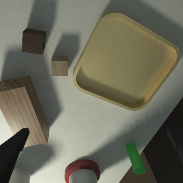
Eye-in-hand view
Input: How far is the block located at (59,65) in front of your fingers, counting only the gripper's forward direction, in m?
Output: About 0.181 meters
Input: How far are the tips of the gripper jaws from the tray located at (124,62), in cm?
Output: About 22.8 centimeters
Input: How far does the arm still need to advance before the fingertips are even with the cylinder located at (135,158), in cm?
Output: About 16.8 centimeters
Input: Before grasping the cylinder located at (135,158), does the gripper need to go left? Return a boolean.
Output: False
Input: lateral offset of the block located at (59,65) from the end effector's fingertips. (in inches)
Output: 2.4 inches left
